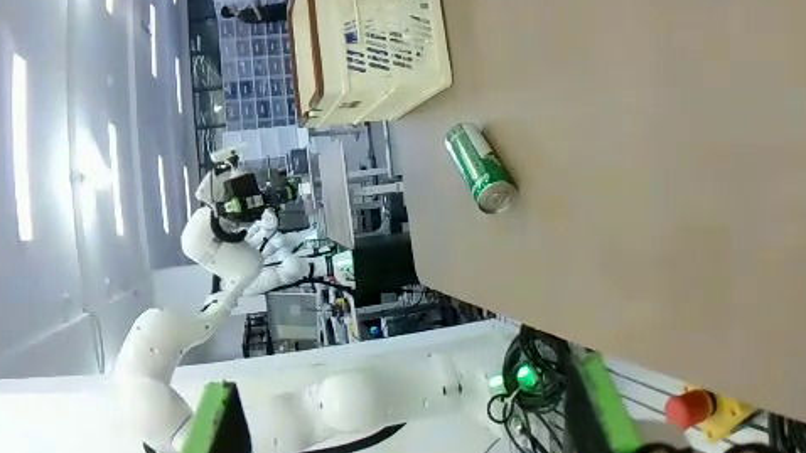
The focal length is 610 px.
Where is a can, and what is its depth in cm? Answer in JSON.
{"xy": [483, 172], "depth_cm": 72.9}
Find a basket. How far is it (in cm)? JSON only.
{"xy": [366, 17], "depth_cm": 87.9}
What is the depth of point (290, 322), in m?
3.586
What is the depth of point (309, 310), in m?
3.618
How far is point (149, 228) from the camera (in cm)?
501.4
